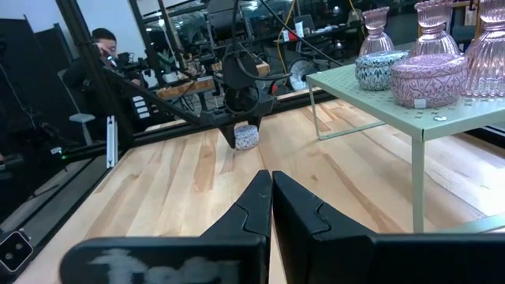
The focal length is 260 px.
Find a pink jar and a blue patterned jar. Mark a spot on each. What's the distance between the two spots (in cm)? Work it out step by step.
Pink jar: pixel (428, 76), depth ≈ 22.5 cm
Blue patterned jar: pixel (374, 63), depth ≈ 30.6 cm
Offset across the image ≈ 3.7 cm
Depth offset = 30.6 - 22.5 = 8.1 cm
Total distance = sqrt(offset across the image^2 + depth offset^2) = sqrt(3.7^2 + 8.1^2) = 8.9 cm
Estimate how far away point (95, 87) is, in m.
0.688
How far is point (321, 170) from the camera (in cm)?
43.2
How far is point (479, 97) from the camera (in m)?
0.238
